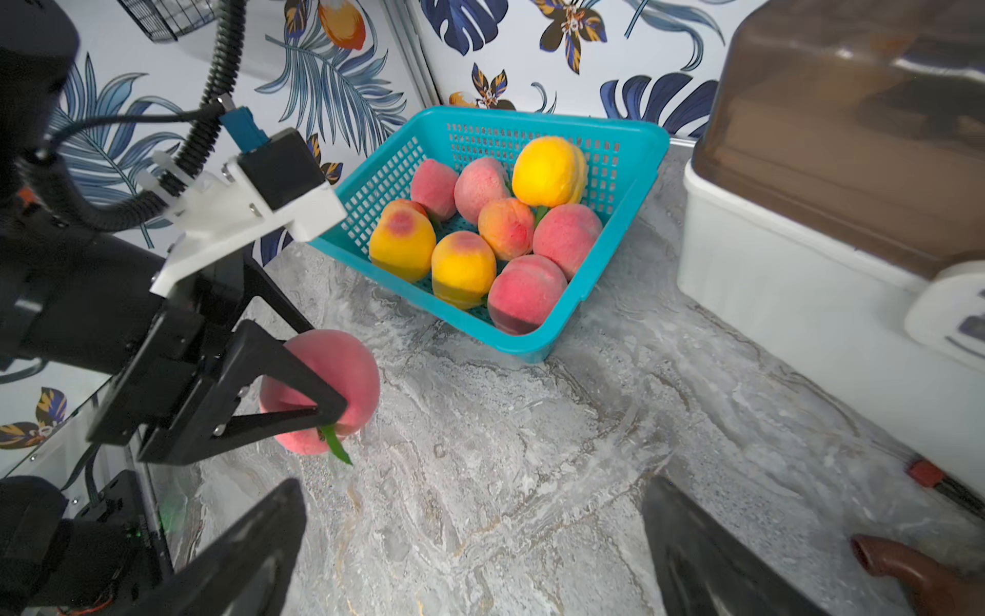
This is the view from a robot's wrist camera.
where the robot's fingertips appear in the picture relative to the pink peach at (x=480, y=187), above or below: below
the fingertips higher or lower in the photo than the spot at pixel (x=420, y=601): higher
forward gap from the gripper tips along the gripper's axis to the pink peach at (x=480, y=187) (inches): 14.8
